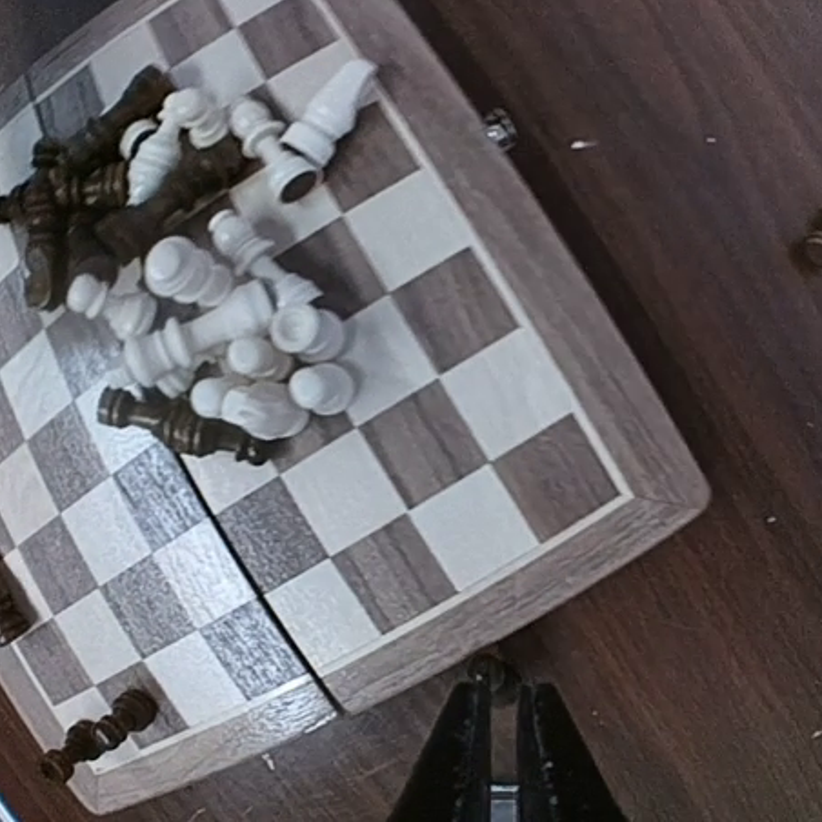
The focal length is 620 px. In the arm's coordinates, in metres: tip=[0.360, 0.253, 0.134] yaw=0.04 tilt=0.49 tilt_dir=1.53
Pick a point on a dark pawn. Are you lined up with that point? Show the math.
Dark pawn: at (90, 739)
Going straight down, the gripper lands at: (489, 577)
Offset right in the picture ≈ -0.156 m
Offset up in the picture ≈ -0.075 m
Picture right, in the arm's axes = (cos(yaw), sin(yaw)) = (cos(0.04), sin(0.04)) = (0.999, 0.040)
Picture up, in the arm's axes = (-sin(yaw), cos(yaw)) = (-0.040, 0.999)
Move = offset right × picture right + offset up × picture up = -0.156 × (0.999, 0.040) + (-0.075) × (-0.040, 0.999) = (-0.153, -0.081) m
New position = tip + move = (0.360, 0.253) + (-0.153, -0.081) = (0.207, 0.172) m
Length of the move = √((-0.153)² + (-0.081)²) = 0.173 m
Lined up (within 0.02 m)? 0.173 ≥ 0.02, so no
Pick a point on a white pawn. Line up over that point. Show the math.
White pawn: at (291, 177)
Going straight down, the gripper lands at: (489, 577)
Offset right in the picture ≈ -0.058 m
Offset up in the picture ≈ 0.123 m
Picture right, in the arm's axes = (cos(yaw), sin(yaw)) = (cos(0.04), sin(0.04)) = (0.999, 0.040)
Picture up, in the arm's axes = (-sin(yaw), cos(yaw)) = (-0.040, 0.999)
Move = offset right × picture right + offset up × picture up = -0.058 × (0.999, 0.040) + 0.123 × (-0.040, 0.999) = (-0.063, 0.121) m
New position = tip + move = (0.360, 0.253) + (-0.063, 0.121) = (0.297, 0.374) m
Length of the move = √((-0.063)² + 0.121²) = 0.136 m
Lined up before moving (within 0.02 m)? 0.136 ≥ 0.02, so no
